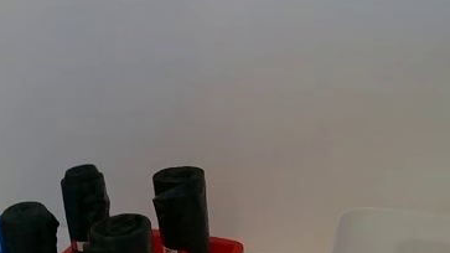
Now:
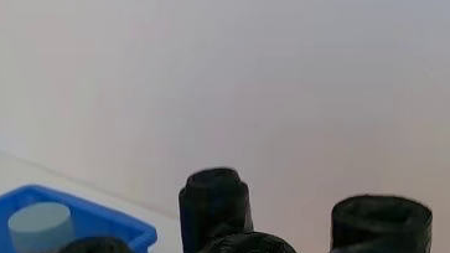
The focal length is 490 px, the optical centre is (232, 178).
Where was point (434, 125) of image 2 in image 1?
[213, 130]
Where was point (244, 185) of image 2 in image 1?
[100, 173]
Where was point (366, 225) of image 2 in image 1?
[171, 180]
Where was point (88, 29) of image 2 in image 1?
out of view
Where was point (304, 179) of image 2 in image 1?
[138, 175]
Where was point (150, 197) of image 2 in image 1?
hidden
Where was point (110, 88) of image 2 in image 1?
out of view
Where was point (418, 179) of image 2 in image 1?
[210, 164]
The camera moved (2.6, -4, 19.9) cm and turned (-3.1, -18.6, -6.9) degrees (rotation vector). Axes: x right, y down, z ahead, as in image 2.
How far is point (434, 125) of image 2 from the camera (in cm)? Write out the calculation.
Same point in image 1: (213, 130)
Lens distortion: small
Corrected for the turn = (213, 130) rotated by (3.1, 18.6, 6.9) degrees = (384, 108)
Shift in x = 384 - 434 = -50 px
Pixels from centre = 384 - 232 = 152 px
Depth = (focal length × move right - pixels from centre × move ahead) / shift = (490 × 2.6 - 152 × 19.9) / (-50) = (1274 - 3024.8) / (-50) = -1750.8 / (-50) = 35.0 cm
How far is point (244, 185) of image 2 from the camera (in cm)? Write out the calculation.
Same point in image 1: (100, 173)
Lens distortion: small
Corrected for the turn = (100, 173) rotated by (3.1, 18.6, 6.9) degrees = (265, 141)
Shift in y = 141 - 185 = -44 px
Pixels from centre = 141 - 178 = -37 px
Depth = (focal length × move down - pixels from centre × move ahead) / shift = (490 × (-4) - (-37) × 19.9) / (-44) = (-1960 - (-736.3)) / (-44) = -1223.7 / (-44) = 27.8 cm
